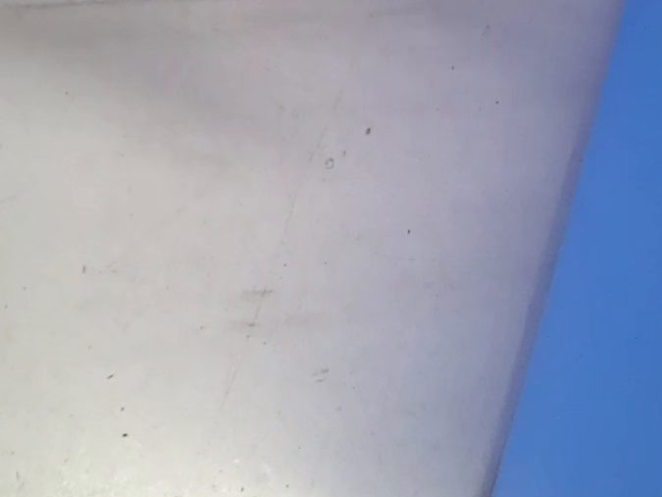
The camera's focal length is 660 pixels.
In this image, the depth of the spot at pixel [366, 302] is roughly 0.18 metres.
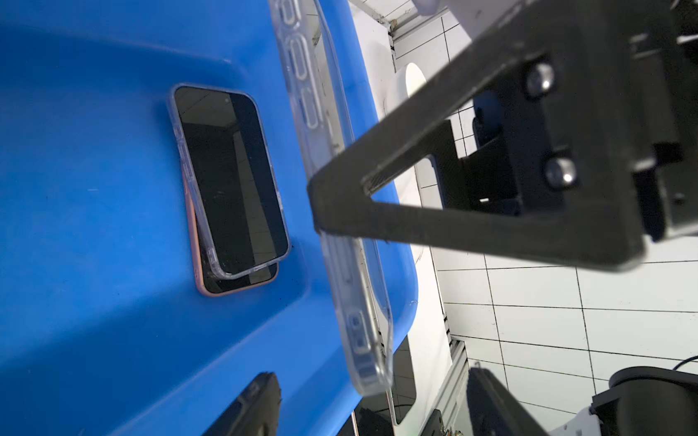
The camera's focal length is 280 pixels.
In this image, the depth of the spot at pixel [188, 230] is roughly 0.23 metres.
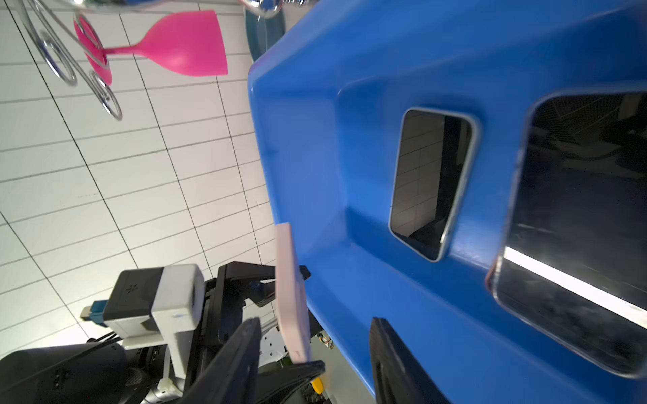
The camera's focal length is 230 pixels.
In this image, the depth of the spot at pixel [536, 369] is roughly 0.19 metres.
